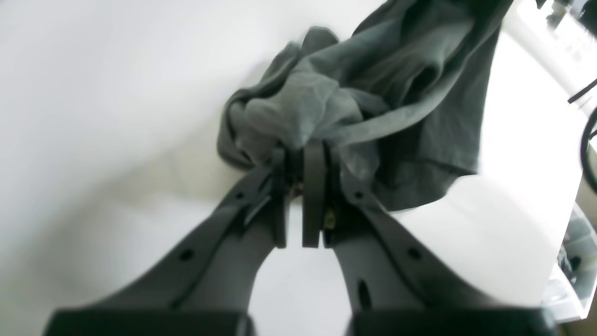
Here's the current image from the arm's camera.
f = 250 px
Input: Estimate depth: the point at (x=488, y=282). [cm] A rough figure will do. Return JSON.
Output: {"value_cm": 30}
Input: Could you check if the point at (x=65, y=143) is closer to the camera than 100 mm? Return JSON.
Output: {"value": false}
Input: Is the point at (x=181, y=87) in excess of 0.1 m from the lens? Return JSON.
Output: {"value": true}
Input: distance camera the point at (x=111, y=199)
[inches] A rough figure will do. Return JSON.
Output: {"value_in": 9}
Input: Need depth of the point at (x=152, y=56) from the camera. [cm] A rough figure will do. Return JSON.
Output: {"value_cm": 31}
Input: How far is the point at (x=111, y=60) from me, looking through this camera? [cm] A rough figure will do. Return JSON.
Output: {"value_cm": 30}
